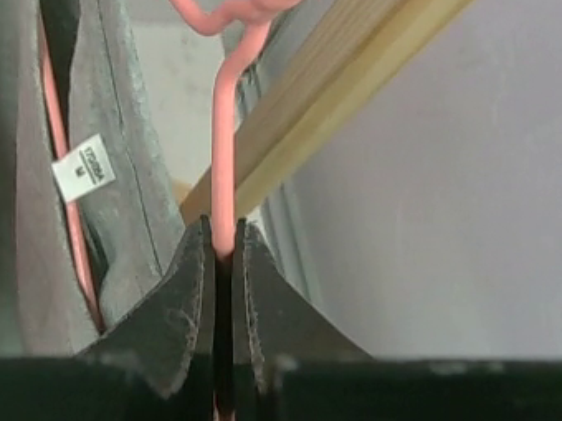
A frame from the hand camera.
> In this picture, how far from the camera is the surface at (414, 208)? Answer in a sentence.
From the lens, the surface at (414, 208) is about 586 millimeters away.
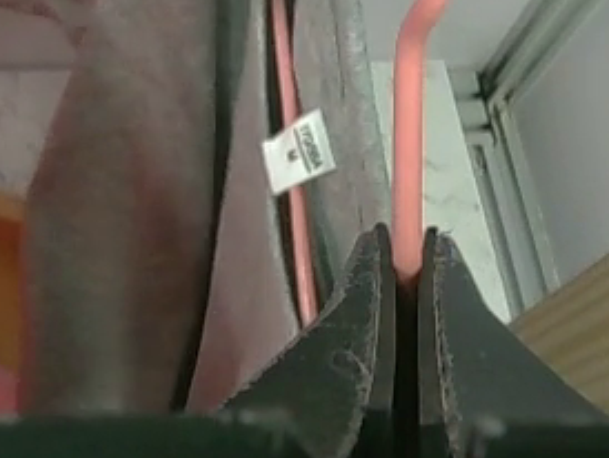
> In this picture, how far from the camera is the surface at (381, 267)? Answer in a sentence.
From the lens, the surface at (381, 267) is about 125 millimeters away.
